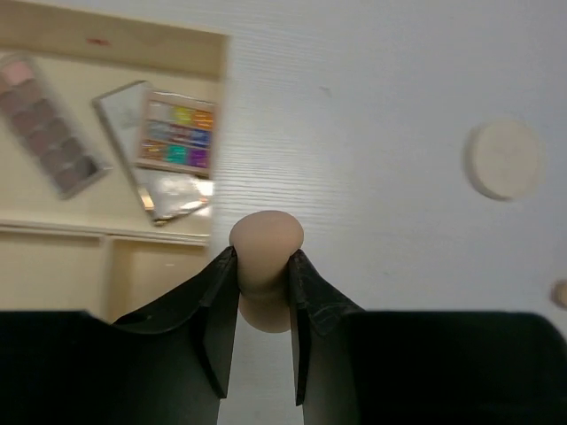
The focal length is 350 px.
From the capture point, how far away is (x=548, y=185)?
0.394m

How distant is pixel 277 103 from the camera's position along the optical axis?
1.150ft

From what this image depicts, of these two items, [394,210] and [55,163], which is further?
[394,210]

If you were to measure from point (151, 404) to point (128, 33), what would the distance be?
301 mm

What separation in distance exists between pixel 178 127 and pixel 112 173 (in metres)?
0.075

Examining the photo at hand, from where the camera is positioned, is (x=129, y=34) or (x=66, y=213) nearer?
(x=129, y=34)

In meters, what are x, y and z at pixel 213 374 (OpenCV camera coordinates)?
(-0.016, 0.040, 0.088)

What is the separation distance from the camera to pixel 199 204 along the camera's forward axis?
0.323 meters

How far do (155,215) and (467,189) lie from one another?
1.068 feet

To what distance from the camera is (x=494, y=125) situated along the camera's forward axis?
0.375 m

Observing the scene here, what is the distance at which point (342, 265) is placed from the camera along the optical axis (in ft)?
1.155

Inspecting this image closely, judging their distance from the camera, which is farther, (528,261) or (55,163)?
(528,261)

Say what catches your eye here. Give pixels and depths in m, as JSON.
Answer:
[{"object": "pale wooden box", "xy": [116, 42], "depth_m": 0.292}, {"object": "sponge", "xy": [266, 241], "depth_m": 0.130}, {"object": "round white disc", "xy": [505, 158], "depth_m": 0.375}]

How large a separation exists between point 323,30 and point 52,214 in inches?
12.61

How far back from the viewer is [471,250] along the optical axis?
0.375m

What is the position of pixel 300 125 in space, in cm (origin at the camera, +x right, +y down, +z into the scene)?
(2.4, -9.2, 35.3)

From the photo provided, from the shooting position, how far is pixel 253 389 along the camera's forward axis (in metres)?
0.333

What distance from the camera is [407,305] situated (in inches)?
14.18
